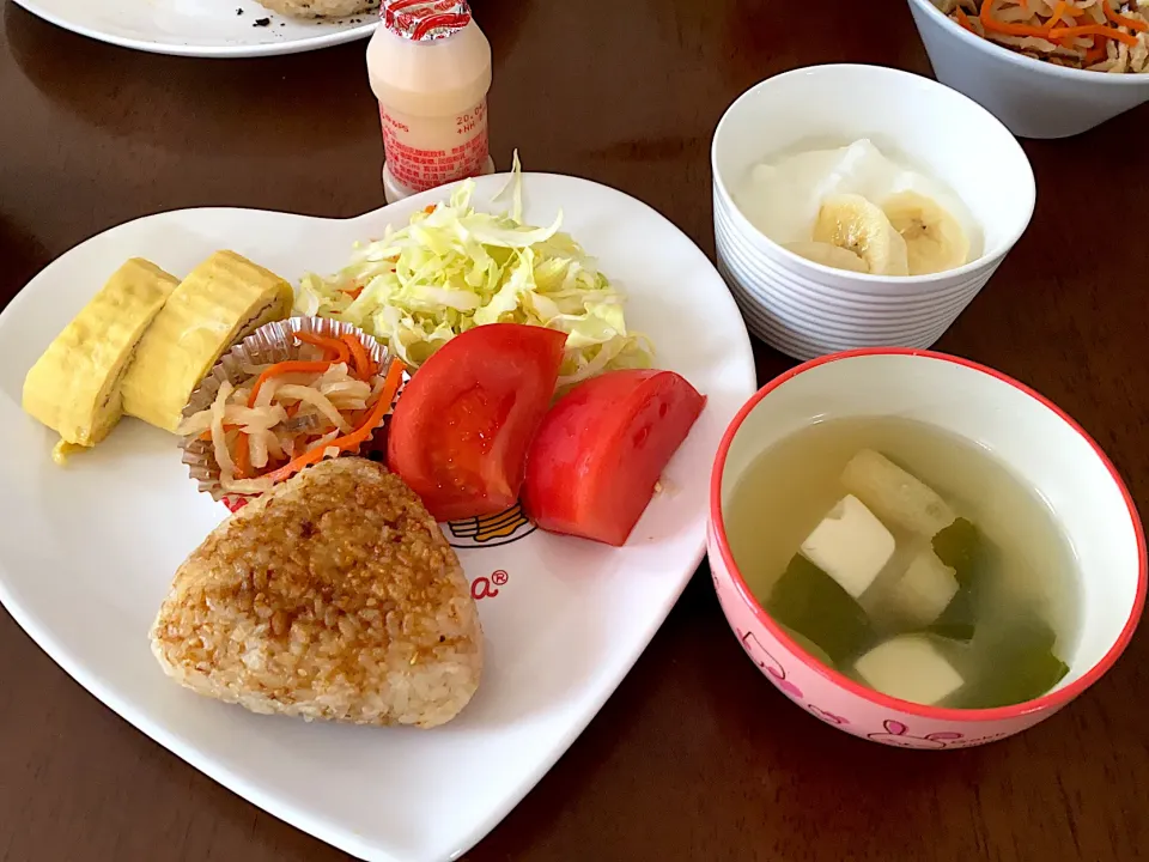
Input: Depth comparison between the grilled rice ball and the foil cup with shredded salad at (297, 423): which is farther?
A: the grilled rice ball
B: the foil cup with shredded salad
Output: B: the foil cup with shredded salad
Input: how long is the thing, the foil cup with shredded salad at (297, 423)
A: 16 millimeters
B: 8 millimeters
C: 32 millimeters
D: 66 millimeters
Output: D: 66 millimeters
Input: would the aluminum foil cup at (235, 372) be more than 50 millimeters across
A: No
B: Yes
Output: B: Yes
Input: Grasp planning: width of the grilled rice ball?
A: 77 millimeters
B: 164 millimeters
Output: A: 77 millimeters
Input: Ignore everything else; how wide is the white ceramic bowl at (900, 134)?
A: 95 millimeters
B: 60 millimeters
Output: A: 95 millimeters
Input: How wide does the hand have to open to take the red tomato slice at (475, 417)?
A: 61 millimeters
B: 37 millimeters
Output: B: 37 millimeters
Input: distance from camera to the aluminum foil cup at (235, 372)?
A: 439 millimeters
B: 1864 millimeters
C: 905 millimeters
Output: A: 439 millimeters
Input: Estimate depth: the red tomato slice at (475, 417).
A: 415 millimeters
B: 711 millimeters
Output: A: 415 millimeters
